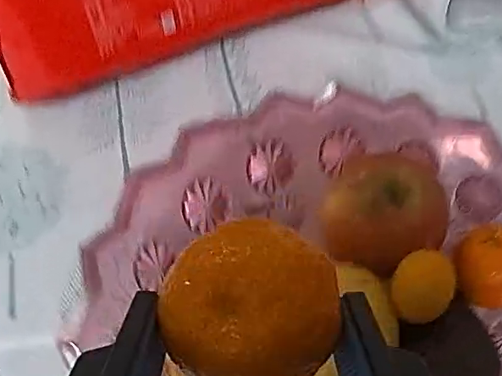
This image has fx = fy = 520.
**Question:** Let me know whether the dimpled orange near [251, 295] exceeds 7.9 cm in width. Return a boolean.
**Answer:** false

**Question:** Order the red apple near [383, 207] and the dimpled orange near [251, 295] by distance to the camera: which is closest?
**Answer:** the dimpled orange

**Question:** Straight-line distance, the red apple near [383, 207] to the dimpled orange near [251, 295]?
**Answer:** ~157 mm

